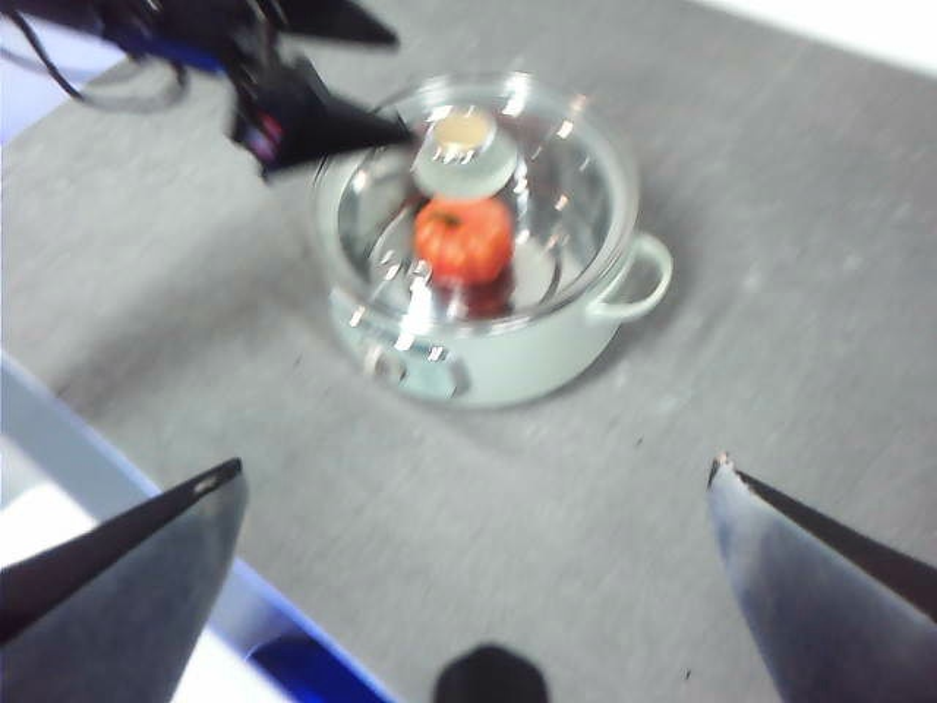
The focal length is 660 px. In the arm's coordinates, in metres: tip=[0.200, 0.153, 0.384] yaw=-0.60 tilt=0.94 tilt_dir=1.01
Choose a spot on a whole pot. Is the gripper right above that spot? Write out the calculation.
Whole pot: at (489, 235)
Going straight down, the gripper lands at: (497, 666)
Offset right in the image ≈ -0.004 m
Offset up in the image ≈ 0.293 m
Image right, in the arm's axes = (cos(yaw), sin(yaw)) = (cos(-0.60), sin(-0.60)) = (0.825, -0.565)
Image up, in the arm's axes = (-sin(yaw), cos(yaw)) = (0.565, 0.825)
Move = offset right × image right + offset up × image up = -0.004 × (0.825, -0.565) + 0.293 × (0.565, 0.825) = (0.162, 0.244) m
Target = tip + move = (0.200, 0.153) + (0.162, 0.244) = (0.362, 0.397) m
Distance to move = √(0.162² + 0.244²) = 0.293 m
Lined up (within 0.02 m)? 0.293 ≥ 0.02, so no
